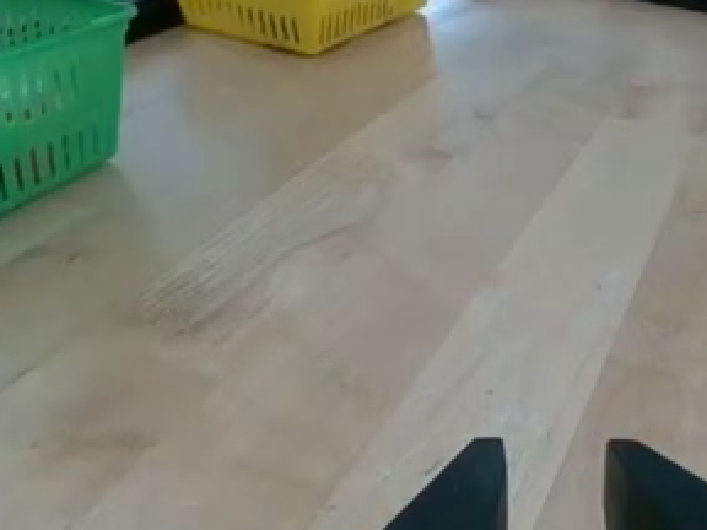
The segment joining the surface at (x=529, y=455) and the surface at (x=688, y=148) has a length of 8.5 in.
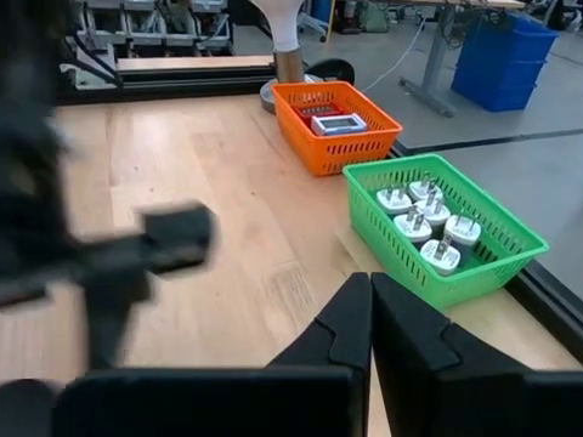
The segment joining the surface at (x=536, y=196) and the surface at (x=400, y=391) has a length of 93.5 in.
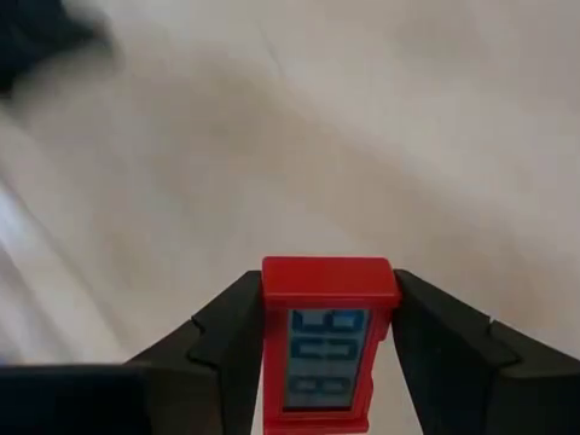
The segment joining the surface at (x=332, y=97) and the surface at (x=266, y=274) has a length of 5.7 in.
